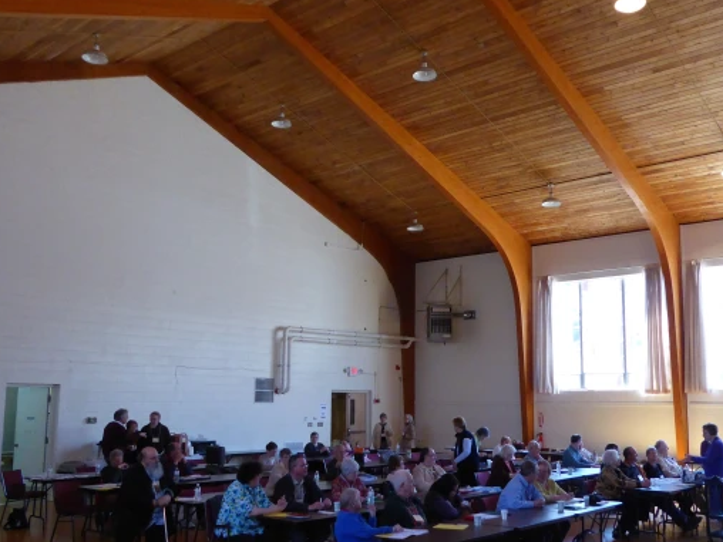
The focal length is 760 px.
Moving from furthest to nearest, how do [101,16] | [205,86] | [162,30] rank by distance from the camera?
[205,86]
[162,30]
[101,16]

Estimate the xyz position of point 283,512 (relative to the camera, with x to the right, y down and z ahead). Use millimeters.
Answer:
(-694, 2173, 6828)

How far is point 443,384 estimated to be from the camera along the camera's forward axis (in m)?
17.3

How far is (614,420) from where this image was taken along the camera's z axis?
14.6 m

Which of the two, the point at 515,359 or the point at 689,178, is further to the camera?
the point at 515,359

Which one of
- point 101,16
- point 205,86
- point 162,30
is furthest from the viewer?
point 205,86

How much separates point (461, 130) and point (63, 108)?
6405mm

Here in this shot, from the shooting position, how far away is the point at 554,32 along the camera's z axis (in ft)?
33.4

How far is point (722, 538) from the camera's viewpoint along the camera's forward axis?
26.9 ft

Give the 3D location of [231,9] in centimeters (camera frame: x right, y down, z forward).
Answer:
(-175, -353, 1056)

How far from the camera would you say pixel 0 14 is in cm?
836

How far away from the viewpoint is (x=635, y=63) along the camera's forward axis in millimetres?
10300

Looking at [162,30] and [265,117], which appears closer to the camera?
[162,30]

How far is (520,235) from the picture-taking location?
52.0 ft

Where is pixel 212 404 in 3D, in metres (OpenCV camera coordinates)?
(-2.67, 2.41, 13.83)

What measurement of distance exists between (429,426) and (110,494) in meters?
9.70

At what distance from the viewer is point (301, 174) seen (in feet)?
51.9

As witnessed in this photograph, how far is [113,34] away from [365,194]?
599 cm

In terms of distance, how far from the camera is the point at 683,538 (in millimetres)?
8723

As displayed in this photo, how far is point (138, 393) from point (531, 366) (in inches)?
305

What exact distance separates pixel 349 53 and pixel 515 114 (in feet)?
9.01

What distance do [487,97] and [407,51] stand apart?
4.66 ft

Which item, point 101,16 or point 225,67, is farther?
point 225,67
